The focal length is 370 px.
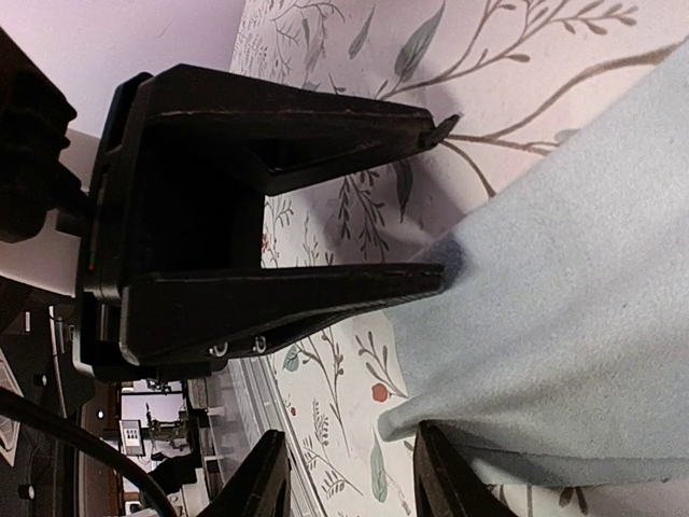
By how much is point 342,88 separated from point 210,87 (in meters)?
0.079

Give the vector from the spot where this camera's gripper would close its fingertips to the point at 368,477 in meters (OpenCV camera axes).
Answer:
(0.007, 0.036, 0.035)

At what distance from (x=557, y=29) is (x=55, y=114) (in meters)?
0.112

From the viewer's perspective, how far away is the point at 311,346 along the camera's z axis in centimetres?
18.1

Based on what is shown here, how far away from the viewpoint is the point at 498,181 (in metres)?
0.080

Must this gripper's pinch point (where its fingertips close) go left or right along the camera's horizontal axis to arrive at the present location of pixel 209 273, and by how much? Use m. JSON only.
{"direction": "left", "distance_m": 0.032}

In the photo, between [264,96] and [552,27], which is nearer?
[552,27]

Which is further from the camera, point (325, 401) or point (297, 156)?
point (325, 401)

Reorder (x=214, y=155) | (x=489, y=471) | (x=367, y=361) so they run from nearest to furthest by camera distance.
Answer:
(x=489, y=471), (x=214, y=155), (x=367, y=361)

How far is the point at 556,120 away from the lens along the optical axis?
0.214 ft

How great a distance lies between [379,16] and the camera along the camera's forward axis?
0.126 meters

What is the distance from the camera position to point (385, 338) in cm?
12.2

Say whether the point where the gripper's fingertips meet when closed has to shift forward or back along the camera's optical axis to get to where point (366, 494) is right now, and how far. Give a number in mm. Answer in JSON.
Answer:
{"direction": "forward", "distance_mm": 37}

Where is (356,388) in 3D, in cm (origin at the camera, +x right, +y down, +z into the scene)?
(0.4, 5.2, 14.0)

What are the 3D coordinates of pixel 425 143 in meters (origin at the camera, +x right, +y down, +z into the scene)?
(0.022, -0.032, 0.099)

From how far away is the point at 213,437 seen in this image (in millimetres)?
638

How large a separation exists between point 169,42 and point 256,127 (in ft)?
1.936

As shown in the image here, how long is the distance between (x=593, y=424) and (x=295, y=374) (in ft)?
0.559

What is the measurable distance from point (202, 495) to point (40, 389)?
422.6 cm

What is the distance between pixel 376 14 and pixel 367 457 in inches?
7.03

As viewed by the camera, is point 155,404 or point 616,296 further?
point 155,404

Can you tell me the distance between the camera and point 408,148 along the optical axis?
102mm

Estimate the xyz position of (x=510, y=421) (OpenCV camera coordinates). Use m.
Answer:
(0.036, 0.037, 0.070)

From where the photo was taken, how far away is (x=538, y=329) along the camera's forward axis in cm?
6.7

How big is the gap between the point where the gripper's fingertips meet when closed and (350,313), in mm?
38

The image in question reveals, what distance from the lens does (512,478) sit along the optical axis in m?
0.069

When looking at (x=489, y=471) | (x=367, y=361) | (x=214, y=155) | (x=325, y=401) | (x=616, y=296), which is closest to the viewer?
(x=616, y=296)
